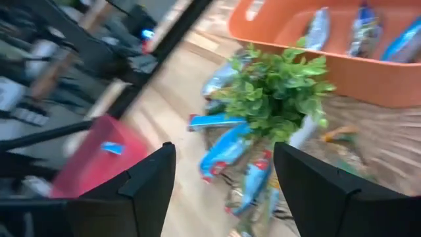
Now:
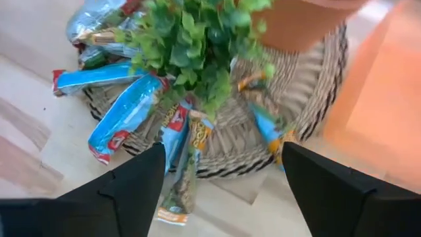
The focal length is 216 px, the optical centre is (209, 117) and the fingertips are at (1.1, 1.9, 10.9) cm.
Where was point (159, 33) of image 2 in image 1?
[241, 93]
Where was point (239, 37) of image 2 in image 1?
[302, 95]
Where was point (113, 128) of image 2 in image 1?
[215, 158]
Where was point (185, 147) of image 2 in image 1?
[265, 184]
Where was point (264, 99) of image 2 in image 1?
[348, 154]
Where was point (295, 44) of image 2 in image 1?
[394, 101]
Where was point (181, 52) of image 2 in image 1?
[252, 106]
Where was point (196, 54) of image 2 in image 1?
[257, 108]
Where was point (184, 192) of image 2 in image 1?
[256, 222]
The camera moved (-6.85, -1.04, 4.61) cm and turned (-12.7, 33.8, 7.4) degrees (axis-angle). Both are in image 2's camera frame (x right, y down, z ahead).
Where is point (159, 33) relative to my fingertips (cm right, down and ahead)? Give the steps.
Match in image 1: (241, 93)
Lens distortion: small
With the camera's turn undone = (241, 93) rotated by (12.7, -33.8, -7.4) degrees = (97, 41)
Parallax in x = 97 − 159 = -62 px
Pixels from centre = 97 − 209 = -112 px
Depth = (focal length × move right − pixels from centre × move ahead) ÷ parallax = (216 × (-6.85) − (-112) × 4.61) ÷ (-62) = (-1479.6 − (-516.32)) ÷ (-62) = -963.28 ÷ (-62) = 15.5 cm
Right of the camera = (x − centre x) × depth ÷ focal length = (159 − 209) × 15.5 ÷ 216 = -3.6 cm
Down from the camera = (y − centre y) × depth ÷ focal length = (33 − 117) × 15.5 ÷ 216 = -6.0 cm
Offset = (right, down, depth) − fingertips = (-3.6, -6.0, 15.5) − (1.1, 1.9, 10.9) = (-4.7, -7.9, 4.6) cm
Would closing now pinch that exact spot? no
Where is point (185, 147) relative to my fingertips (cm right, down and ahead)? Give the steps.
Match in image 1: (265, 184)
Lens distortion: small
With the camera's turn undone = (265, 184) rotated by (12.7, -33.8, -7.4) degrees = (139, 134)
Parallax in x = 139 − 185 = -46 px
Pixels from centre = 139 − 209 = -70 px
Depth = (focal length × move right − pixels from centre × move ahead) ÷ parallax = (216 × (-6.85) − (-70) × 4.61) ÷ (-46) = (-1479.6 − (-322.7)) ÷ (-46) = -1156.9 ÷ (-46) = 25.2 cm
Right of the camera = (x − centre x) × depth ÷ focal length = (185 − 209) × 25.2 ÷ 216 = -2.8 cm
Down from the camera = (y − centre y) × depth ÷ focal length = (147 − 117) × 25.2 ÷ 216 = 3.5 cm
Offset = (right, down, depth) − fingertips = (-2.8, 3.5, 25.2) − (1.1, 1.9, 10.9) = (-3.9, 1.6, 14.3) cm
Would closing now pinch that exact spot? no
